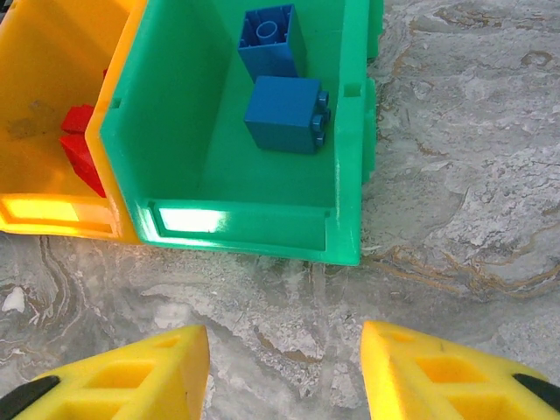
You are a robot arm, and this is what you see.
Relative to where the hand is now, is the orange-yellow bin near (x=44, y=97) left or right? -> Left
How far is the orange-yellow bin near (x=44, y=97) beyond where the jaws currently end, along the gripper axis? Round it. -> Roughly 0.19m
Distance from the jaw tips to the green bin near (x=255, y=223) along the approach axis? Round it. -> Roughly 0.08m
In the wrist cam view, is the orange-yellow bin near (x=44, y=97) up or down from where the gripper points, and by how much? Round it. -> 0.04m up
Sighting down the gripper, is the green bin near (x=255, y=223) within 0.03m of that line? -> Yes
